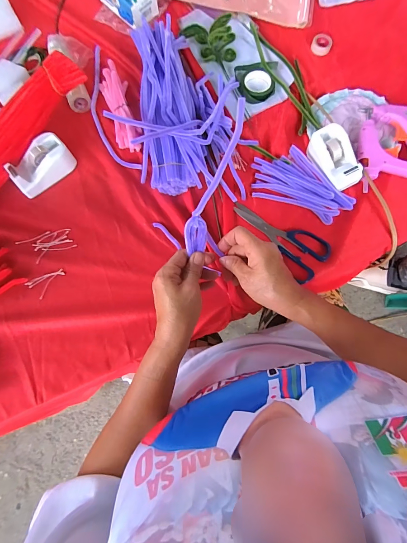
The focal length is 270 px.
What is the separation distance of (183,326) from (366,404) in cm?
18.1

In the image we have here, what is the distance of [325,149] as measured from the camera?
46.0 centimetres

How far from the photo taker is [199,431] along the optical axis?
0.689 ft

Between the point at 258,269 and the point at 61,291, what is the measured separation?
32.0cm

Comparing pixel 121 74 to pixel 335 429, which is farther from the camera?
pixel 121 74

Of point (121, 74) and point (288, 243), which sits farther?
point (121, 74)

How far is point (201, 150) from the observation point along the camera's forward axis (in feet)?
1.472

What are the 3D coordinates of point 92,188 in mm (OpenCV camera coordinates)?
(-191, -142, 474)

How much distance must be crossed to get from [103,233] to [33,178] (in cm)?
13.8

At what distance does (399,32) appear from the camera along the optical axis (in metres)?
0.552

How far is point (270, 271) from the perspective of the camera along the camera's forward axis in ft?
1.030

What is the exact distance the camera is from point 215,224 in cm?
46.8

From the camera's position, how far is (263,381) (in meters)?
0.244

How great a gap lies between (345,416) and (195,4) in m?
0.737

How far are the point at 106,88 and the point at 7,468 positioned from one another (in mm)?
1160

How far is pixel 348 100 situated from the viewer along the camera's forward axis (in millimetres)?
517

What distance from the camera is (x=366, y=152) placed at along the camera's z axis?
1.556 ft

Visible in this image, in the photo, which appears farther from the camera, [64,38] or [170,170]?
[64,38]

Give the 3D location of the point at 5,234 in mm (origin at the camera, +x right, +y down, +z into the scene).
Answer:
(-328, -61, 456)

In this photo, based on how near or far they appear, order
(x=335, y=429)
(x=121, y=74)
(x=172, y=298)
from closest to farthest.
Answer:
(x=335, y=429)
(x=172, y=298)
(x=121, y=74)

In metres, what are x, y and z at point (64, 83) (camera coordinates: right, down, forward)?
(-0.217, -0.295, 0.431)

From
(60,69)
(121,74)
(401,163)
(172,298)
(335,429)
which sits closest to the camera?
(335,429)

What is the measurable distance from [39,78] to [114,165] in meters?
0.155
